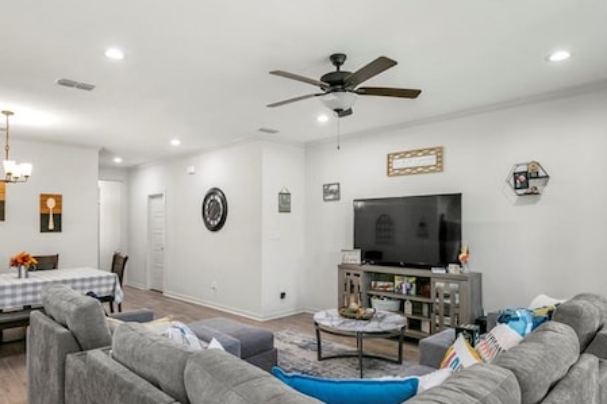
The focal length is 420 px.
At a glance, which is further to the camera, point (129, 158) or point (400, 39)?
point (129, 158)

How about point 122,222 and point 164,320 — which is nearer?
point 164,320

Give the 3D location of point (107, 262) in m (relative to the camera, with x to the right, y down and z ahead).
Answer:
(-4.34, 1.35, 8.98)

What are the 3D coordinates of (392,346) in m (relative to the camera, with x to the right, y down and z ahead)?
(0.98, 1.61, 4.67)

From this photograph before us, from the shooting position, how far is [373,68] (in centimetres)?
270

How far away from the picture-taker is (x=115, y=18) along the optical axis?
253cm

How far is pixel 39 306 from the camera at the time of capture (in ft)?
13.9

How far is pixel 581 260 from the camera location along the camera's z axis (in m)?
4.05

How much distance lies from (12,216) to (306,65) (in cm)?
491

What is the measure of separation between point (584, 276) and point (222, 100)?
385 centimetres

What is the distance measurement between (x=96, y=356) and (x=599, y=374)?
240 centimetres

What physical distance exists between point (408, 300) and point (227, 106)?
9.82 feet

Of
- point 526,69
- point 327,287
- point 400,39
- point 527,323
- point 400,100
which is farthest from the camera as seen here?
point 327,287

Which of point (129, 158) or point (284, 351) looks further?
point (129, 158)

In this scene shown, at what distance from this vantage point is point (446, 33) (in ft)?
9.48

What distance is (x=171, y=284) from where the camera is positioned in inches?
293

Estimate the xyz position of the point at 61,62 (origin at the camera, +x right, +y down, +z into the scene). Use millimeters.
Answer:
(-1871, -1073, 3168)

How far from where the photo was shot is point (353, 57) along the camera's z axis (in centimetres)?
320

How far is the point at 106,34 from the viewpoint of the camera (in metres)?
2.74

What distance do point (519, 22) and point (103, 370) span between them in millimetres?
3092

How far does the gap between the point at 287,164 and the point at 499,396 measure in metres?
5.17

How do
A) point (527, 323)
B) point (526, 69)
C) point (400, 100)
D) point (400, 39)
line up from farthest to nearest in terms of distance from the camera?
point (400, 100) → point (526, 69) → point (400, 39) → point (527, 323)

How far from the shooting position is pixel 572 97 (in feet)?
13.6
